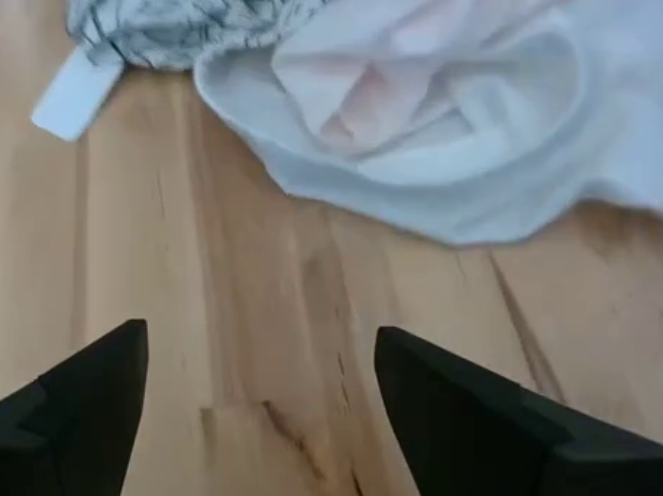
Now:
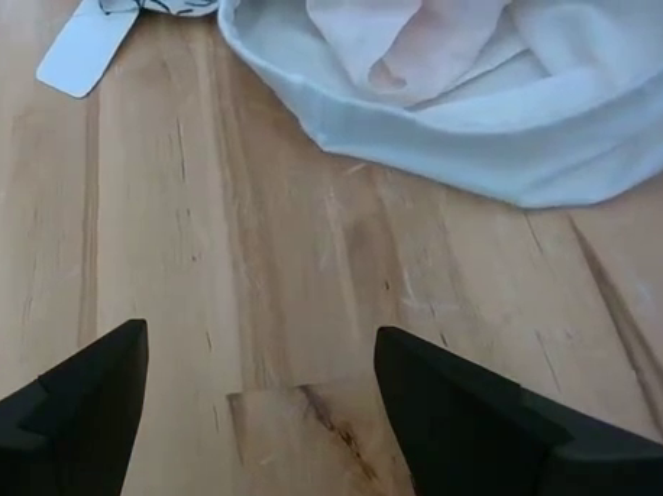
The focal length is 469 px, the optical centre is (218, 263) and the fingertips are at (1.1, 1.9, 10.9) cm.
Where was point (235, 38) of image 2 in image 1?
[207, 94]
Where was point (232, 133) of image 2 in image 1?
[205, 173]
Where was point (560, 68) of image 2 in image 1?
[479, 126]
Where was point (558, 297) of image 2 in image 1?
[478, 322]
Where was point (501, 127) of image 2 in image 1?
[432, 179]
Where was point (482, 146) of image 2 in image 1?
[416, 194]
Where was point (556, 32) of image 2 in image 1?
[477, 95]
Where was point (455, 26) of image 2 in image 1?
[395, 87]
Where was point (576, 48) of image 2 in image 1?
[492, 110]
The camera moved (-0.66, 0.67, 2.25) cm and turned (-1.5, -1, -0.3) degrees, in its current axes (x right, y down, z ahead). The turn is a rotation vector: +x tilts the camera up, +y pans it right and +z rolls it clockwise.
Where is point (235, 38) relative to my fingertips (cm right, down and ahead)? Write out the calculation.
In image 1: (207, 94)
Lens distortion: small
Without the rotation = (207, 94) rotated by (1.5, 1, 0.3) degrees = (216, 80)
Disparity in y = 80 - 38 = 42 px
Pixels from centre = 80 - 263 = -183 px
Depth = (focal length * move down - pixels from centre * move ahead) / disparity = (469 * 0.67 - (-183) * 2.25) / 42 = (314.23 - (-411.75)) / 42 = 725.98 / 42 = 17.3 cm
Right of the camera = (x - centre x) * depth / focal length = (235 - 218) * 17.3 / 469 = 0.6 cm
Down from the camera = (y - centre y) * depth / focal length = (38 - 263) * 17.3 / 469 = -8.3 cm
From the fingertips = (right, down, depth) - fingertips = (0.6, -8.3, 17.3) - (1.1, 1.9, 10.9) = (-0.5, -10.2, 6.4) cm
Between the fingers? no
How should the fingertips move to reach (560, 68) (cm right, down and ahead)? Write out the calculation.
In image 1: (479, 126)
Lens distortion: small
Without the rotation = (479, 126) rotated by (1.5, 1, 0.3) degrees = (493, 113)
Disparity in x = 493 - 560 = -67 px
Pixels from centre = 493 - 218 = 275 px
Depth = (focal length * move right - pixels from centre * move ahead) / disparity = (469 * (-0.66) - 275 * 2.25) / (-67) = (-309.54 - 618.75) / (-67) = -928.29 / (-67) = 13.9 cm
Right of the camera ~ 10.3 cm
Down from the camera ~ -5.9 cm
From the fingertips = (right, down, depth) - fingertips = (10.3, -5.9, 13.9) - (1.1, 1.9, 10.9) = (9.2, -7.8, 3.0) cm
Between the fingers? no
